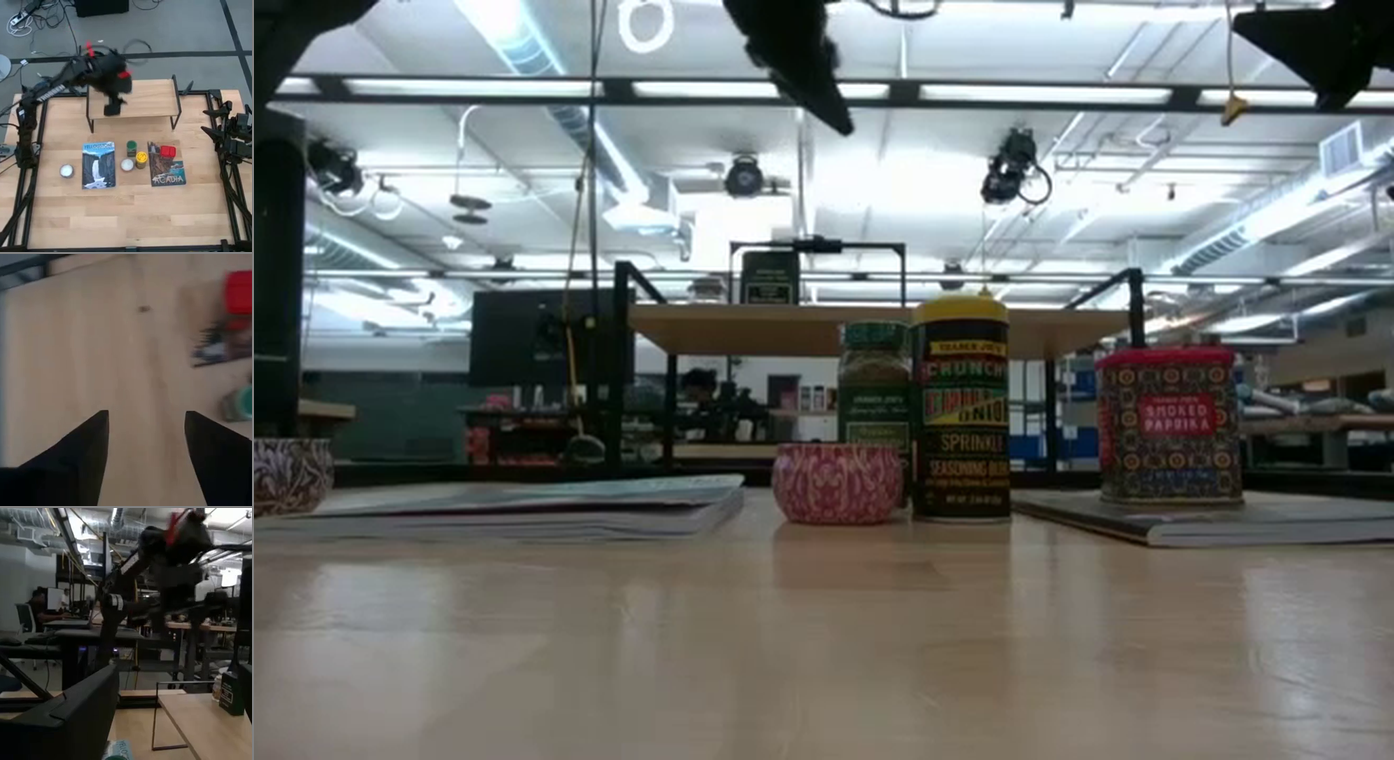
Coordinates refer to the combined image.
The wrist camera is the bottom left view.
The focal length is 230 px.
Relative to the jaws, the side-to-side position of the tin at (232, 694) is 14.6 centimeters to the right.
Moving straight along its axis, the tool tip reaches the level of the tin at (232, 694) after 30.6 centimeters.
